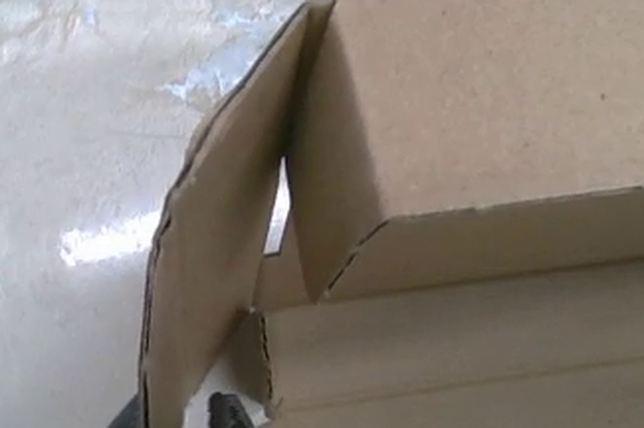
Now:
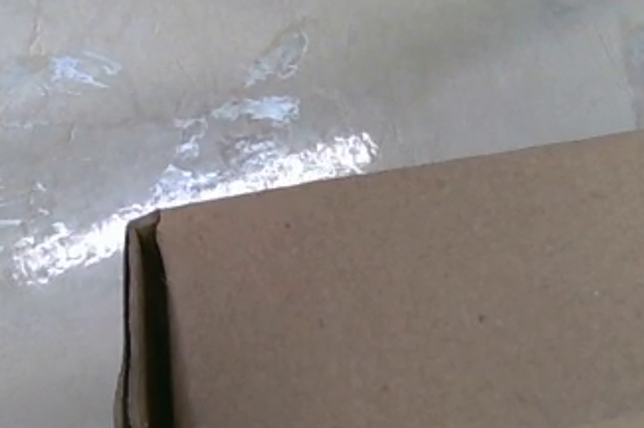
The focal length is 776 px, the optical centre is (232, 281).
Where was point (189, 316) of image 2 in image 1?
moved
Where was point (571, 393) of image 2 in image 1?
moved
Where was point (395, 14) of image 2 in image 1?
out of view
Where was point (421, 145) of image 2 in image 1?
out of view
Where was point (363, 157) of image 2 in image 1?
out of view
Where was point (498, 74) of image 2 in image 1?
out of view
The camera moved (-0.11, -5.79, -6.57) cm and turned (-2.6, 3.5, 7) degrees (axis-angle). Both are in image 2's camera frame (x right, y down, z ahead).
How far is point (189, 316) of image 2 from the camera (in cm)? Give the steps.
Match in image 1: it moved, so can't triangulate
Depth by eye ≈ 9.2 cm
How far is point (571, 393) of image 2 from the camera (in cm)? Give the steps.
Match in image 1: it moved, so can't triangulate
Depth by eye ≈ 8.5 cm
